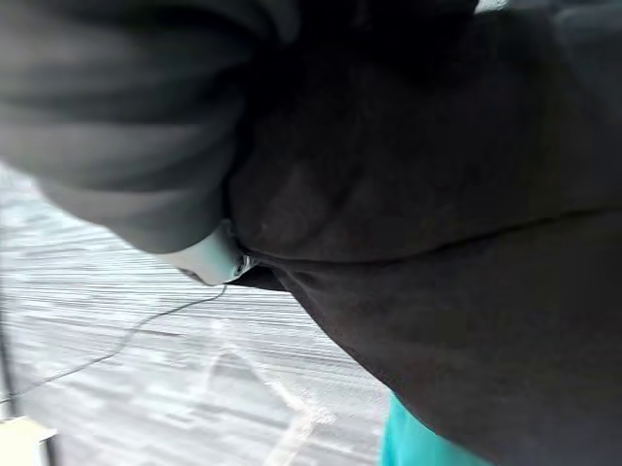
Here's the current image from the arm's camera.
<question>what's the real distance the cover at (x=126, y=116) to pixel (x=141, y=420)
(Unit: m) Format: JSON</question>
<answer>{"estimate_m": 1.060}</answer>
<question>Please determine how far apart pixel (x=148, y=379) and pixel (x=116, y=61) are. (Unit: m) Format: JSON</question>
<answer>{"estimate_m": 0.958}</answer>
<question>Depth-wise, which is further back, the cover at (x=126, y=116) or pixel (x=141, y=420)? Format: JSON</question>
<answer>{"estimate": "pixel (x=141, y=420)"}</answer>
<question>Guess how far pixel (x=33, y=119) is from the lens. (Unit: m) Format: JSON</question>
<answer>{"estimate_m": 0.074}</answer>
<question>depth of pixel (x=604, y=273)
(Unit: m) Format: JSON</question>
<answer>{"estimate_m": 0.071}</answer>
